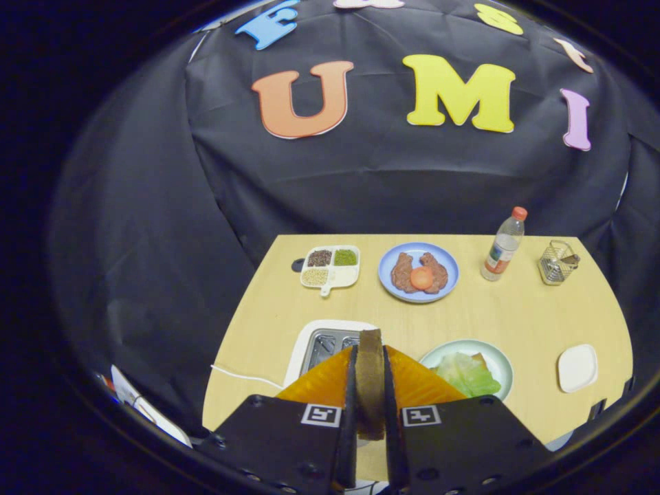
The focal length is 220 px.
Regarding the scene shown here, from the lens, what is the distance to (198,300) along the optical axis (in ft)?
2.425

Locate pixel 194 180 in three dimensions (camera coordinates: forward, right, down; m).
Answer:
(0.658, -0.510, -0.274)

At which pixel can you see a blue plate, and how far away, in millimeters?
(418, 250), 589 millimeters

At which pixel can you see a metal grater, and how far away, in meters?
(557, 262), 0.342 meters

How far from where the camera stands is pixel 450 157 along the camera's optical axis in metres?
0.577

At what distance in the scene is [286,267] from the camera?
65.9cm

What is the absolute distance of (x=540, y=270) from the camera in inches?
16.79

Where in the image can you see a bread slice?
(370,375)

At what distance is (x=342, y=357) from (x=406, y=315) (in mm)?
387

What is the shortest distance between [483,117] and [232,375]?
3.481ft

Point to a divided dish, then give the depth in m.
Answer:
[330,267], 0.602 m

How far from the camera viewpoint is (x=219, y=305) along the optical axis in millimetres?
839

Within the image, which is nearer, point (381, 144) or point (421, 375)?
point (421, 375)

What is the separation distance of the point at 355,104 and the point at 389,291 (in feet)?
2.041

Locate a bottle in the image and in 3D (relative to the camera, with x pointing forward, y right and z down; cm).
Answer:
[504,245], at (38.3, 38.5, -0.7)

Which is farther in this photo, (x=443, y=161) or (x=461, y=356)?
(x=443, y=161)

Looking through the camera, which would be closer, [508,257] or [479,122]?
[508,257]

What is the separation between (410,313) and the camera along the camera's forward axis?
45.9 cm

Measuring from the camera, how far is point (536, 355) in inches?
10.10

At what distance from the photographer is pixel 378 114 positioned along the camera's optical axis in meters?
0.544

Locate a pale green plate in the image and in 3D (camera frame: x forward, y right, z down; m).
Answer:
(493, 354), at (0.292, 0.306, 0.245)

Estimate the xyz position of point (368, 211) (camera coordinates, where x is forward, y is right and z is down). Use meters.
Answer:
(0.775, 0.133, -0.148)

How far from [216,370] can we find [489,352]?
0.615 metres
